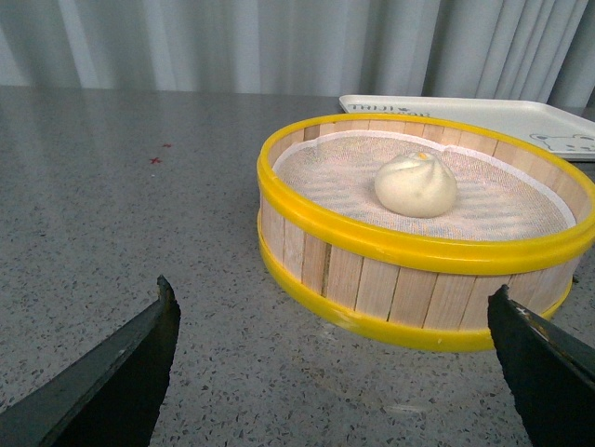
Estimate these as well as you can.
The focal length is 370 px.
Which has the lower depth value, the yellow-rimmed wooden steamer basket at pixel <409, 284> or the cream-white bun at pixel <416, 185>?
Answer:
The yellow-rimmed wooden steamer basket sits closer.
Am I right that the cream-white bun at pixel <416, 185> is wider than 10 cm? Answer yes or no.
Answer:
no
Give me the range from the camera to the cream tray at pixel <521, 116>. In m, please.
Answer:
Close to 0.631 m.
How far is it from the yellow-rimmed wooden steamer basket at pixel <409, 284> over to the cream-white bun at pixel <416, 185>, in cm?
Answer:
9.5 cm or so.
